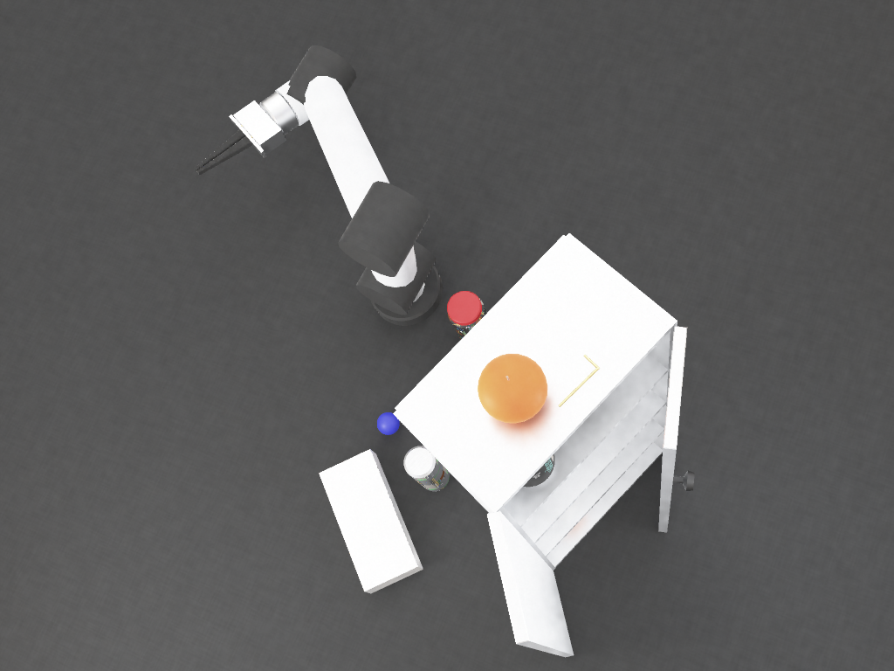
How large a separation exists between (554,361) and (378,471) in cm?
70.9

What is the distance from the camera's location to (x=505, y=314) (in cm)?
116.8

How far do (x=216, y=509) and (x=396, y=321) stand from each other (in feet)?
1.539

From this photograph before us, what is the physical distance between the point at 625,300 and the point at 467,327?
623 mm

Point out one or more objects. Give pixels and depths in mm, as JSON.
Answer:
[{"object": "can", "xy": [426, 468], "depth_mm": 1670}, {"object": "jar", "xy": [464, 312], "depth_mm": 1737}]

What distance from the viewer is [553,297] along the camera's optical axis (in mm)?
1164

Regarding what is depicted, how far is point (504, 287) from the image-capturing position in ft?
6.193

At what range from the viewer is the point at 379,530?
174.4 cm

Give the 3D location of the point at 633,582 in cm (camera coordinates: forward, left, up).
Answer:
(168.5, -30.4, -40.2)

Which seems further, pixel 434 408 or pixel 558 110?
pixel 558 110

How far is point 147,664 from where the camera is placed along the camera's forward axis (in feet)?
5.878

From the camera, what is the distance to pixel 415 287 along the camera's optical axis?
5.919 ft

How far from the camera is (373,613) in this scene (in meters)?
1.747

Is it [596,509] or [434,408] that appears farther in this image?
[596,509]

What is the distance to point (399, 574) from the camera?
171.5cm

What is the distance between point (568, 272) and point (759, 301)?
742mm

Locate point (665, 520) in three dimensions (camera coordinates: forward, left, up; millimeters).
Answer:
(1571, -332, -281)

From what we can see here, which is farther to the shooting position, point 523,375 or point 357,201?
point 357,201
